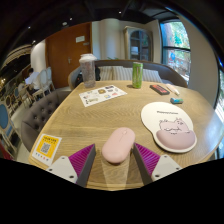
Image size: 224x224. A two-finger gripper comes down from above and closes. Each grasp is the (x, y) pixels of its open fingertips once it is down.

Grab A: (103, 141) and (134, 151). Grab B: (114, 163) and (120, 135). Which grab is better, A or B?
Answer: A

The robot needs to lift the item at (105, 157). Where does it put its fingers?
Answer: [[104, 139], [135, 151]]

